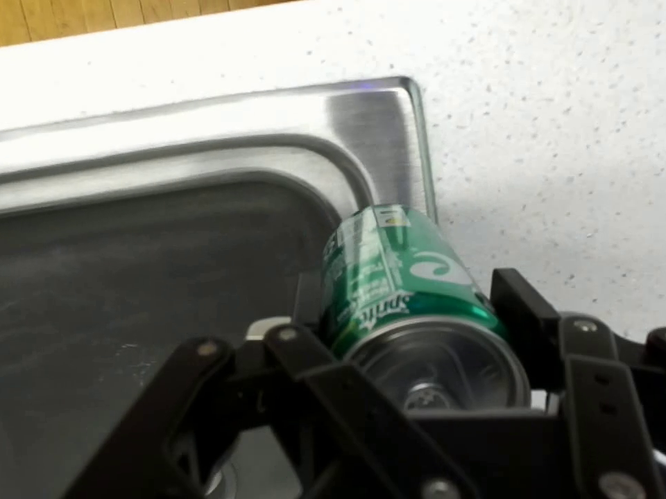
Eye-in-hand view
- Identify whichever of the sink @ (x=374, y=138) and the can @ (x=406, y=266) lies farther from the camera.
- the sink
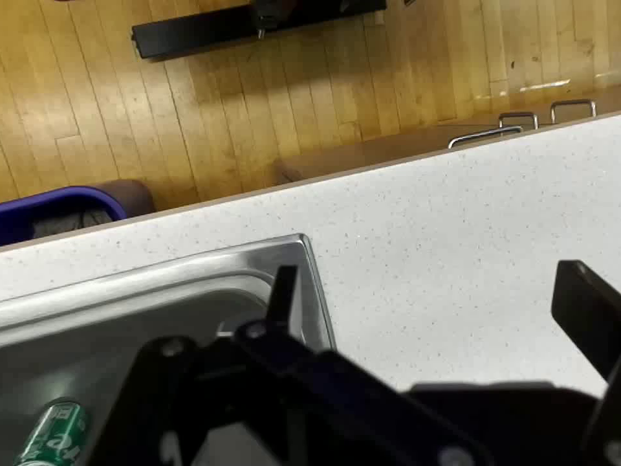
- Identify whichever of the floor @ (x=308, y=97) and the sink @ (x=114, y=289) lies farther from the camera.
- the floor
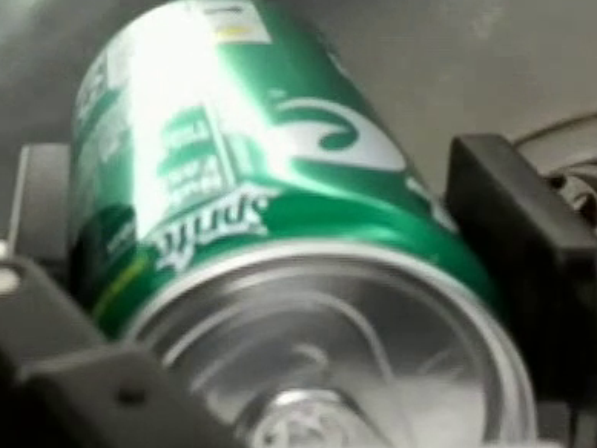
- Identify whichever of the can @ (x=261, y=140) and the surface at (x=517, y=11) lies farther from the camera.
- the surface at (x=517, y=11)
